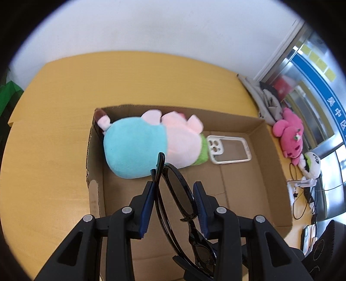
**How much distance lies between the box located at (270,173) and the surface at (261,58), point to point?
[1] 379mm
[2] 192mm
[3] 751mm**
3

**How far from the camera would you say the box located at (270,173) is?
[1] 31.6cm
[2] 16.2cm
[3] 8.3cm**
1

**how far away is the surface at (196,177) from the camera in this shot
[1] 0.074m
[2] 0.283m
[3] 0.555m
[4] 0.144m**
2

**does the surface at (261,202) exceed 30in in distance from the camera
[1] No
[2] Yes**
1

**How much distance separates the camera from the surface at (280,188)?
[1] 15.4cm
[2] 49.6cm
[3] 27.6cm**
3

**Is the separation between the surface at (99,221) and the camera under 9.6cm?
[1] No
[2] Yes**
2

